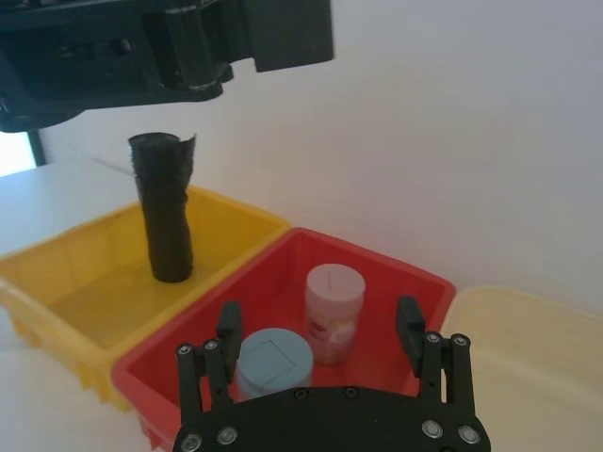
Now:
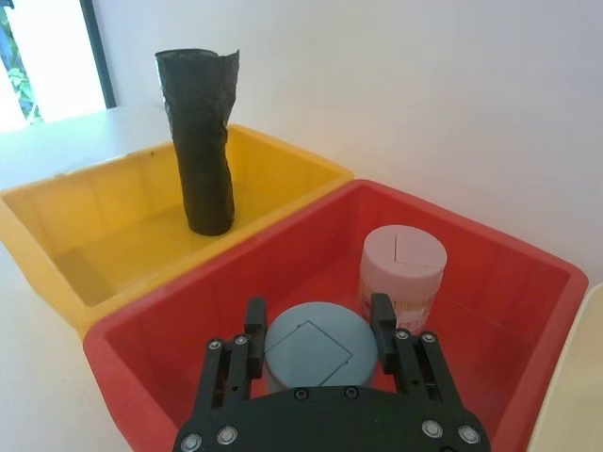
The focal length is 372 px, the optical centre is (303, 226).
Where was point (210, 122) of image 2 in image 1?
[174, 191]
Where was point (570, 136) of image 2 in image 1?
[438, 191]
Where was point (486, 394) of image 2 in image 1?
[400, 378]
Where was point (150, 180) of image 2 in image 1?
[114, 238]
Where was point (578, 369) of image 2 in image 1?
hidden
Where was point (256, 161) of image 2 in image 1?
[206, 215]
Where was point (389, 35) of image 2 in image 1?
[309, 117]
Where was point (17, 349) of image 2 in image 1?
[16, 401]
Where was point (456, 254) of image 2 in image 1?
[372, 280]
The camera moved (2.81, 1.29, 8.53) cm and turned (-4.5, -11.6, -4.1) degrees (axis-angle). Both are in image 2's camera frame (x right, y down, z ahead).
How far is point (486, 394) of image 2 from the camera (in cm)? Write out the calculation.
Match in image 1: (400, 378)
Lens distortion: small
With the camera's turn undone = (400, 378) rotated by (4.5, 11.6, 4.1) degrees = (471, 364)
Parallax in y = 364 − 394 = -30 px
Pixels from centre = 364 − 226 = 138 px
Depth = (focal length × move down − pixels from centre × move ahead) / parallax = (372 × 1.29 − 138 × 8.53) / (-30) = (479.88 − 1177.14) / (-30) = -697.26 / (-30) = 23.2 cm
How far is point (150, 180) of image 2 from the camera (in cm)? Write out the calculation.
Match in image 1: (114, 238)
Lens distortion: small
With the camera's turn undone = (114, 238) rotated by (4.5, 11.6, 4.1) degrees = (201, 199)
Parallax in x = 201 − 150 = 51 px
Pixels from centre = 201 − 303 = -102 px
Depth = (focal length × move right − pixels from centre × move ahead) / parallax = (372 × 2.81 − (-102) × 8.53) / 51 = (1045.32 − (-870.06)) / 51 = 1915.38 / 51 = 37.6 cm
